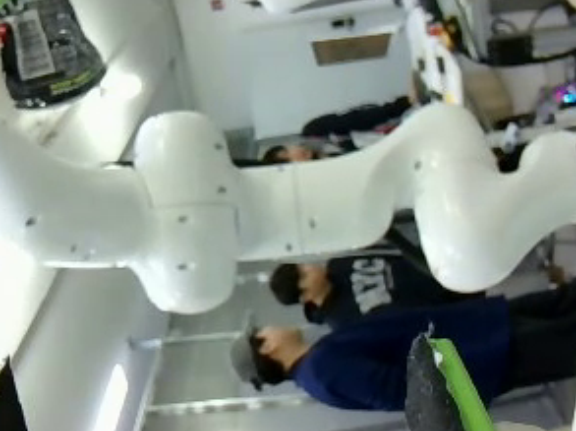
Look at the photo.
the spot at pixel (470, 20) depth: 2.10 meters
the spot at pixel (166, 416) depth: 3.99 meters
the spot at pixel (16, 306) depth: 2.83 meters
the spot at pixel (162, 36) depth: 5.59 meters
